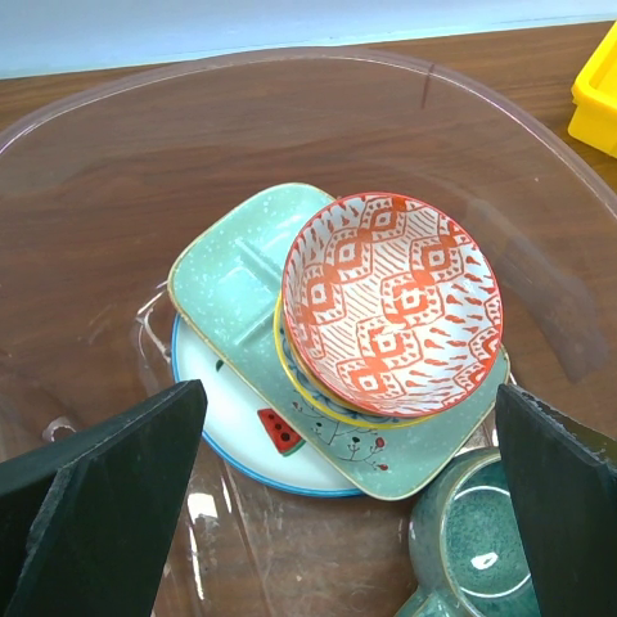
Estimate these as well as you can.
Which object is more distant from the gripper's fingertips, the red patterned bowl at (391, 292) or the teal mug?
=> teal mug
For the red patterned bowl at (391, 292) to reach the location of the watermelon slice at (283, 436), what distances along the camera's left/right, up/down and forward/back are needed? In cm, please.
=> left: 6.6, down: 8.9, forward: 1.2
